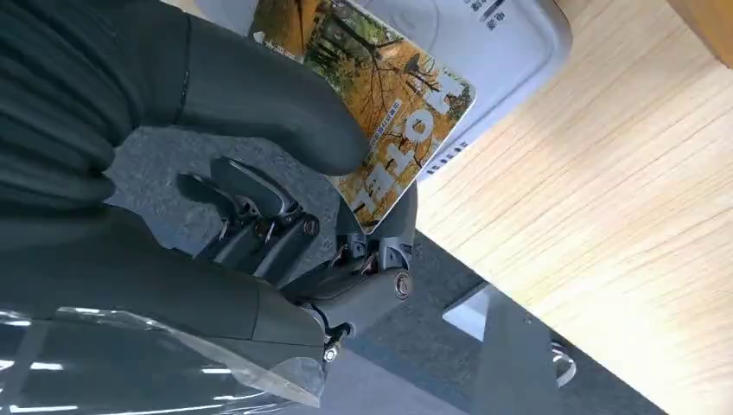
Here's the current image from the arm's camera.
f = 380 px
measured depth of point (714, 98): 16.1 cm
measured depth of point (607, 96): 16.4 cm
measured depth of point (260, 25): 13.2 cm
